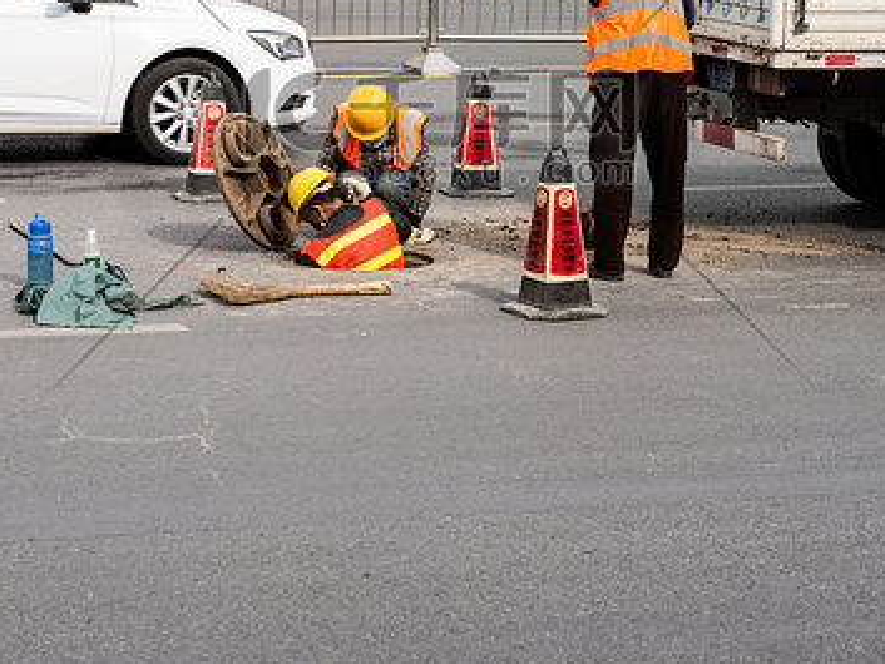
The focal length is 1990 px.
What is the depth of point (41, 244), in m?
8.61
